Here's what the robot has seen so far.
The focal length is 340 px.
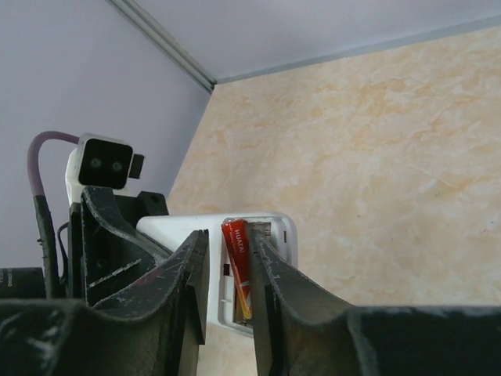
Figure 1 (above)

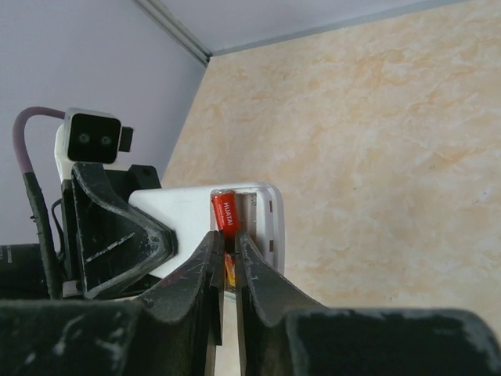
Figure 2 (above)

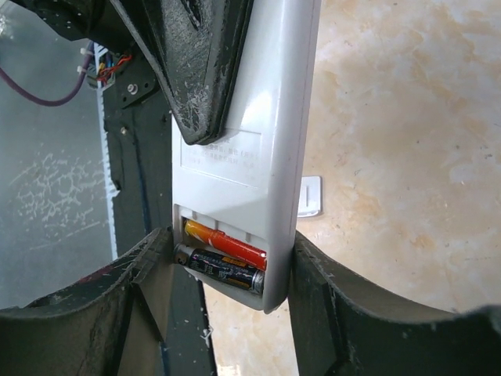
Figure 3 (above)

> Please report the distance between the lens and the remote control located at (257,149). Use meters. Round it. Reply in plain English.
I'd say 0.11 m.
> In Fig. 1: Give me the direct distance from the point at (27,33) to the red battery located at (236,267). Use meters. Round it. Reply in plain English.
0.68 m or so.
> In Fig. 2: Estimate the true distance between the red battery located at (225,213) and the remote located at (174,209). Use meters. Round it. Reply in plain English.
Just about 0.05 m.
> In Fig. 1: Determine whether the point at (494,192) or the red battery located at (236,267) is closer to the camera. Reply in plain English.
That would be the red battery located at (236,267).
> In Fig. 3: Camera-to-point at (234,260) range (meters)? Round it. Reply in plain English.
The depth is 0.13 m.
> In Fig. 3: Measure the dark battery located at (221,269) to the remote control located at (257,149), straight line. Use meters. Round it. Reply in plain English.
Approximately 0.05 m.
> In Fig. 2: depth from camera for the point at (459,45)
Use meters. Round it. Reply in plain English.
Maybe 0.48 m.
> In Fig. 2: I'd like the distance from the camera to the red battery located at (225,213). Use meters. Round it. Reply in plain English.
Close to 0.15 m.
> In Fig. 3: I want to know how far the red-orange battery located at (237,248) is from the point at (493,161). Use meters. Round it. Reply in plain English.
About 0.21 m, straight-line.
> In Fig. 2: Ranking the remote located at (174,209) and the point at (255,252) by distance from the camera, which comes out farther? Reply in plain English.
Farther: the remote located at (174,209)
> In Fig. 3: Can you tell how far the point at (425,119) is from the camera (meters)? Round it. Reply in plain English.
Roughly 0.26 m.
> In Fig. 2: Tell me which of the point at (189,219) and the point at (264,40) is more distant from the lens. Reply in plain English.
It's the point at (264,40).
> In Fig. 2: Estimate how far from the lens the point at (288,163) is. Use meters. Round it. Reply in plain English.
I'd estimate 0.58 m.
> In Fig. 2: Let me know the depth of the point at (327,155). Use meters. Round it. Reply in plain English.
Roughly 0.54 m from the viewpoint.
